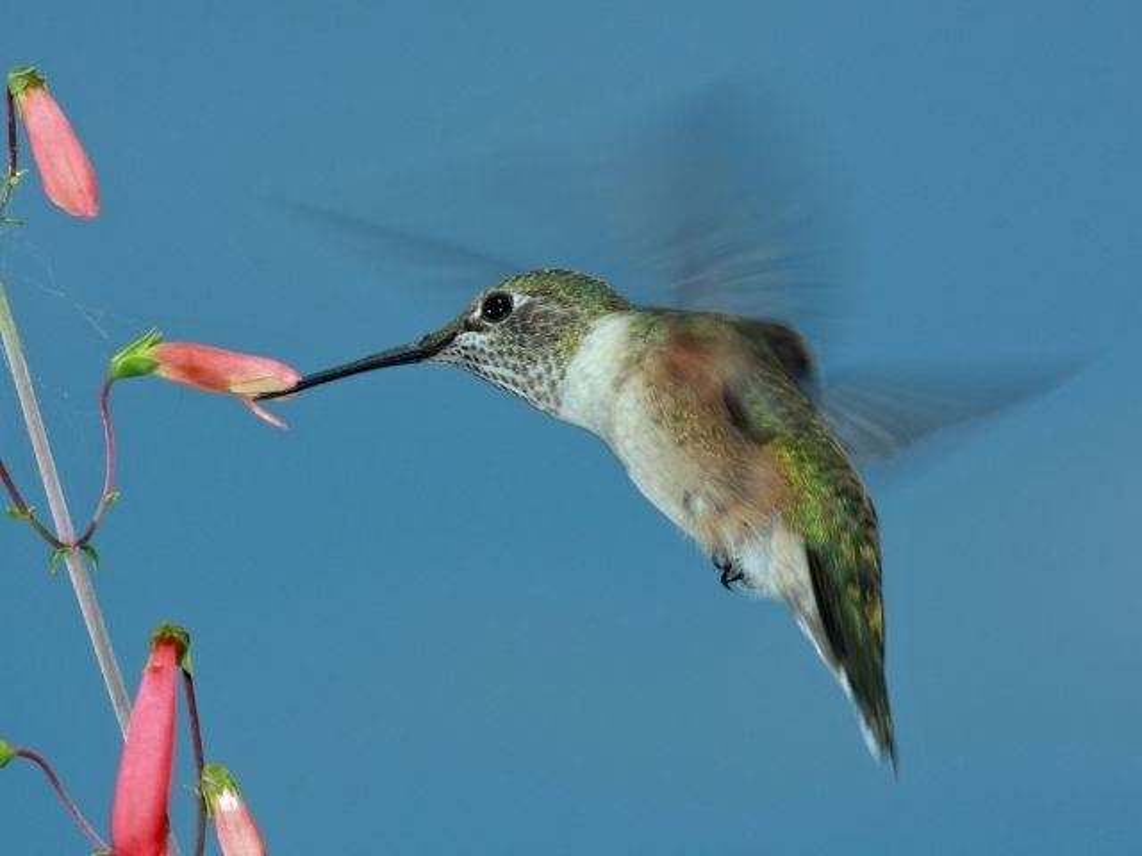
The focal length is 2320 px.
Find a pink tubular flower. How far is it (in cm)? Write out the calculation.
Pixel: (207, 370)
Edges: (116, 353), (295, 386)
Size in the image = √((295 - 116)² + (386 - 353)²) = 182 px
Physical size ≈ 1.7 cm
Depth = focal length × physical size / size in the image = 2320 × 1.7 / 182 = 21.7 cm
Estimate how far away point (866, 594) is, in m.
0.229
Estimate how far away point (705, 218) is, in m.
0.215
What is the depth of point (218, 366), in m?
0.212
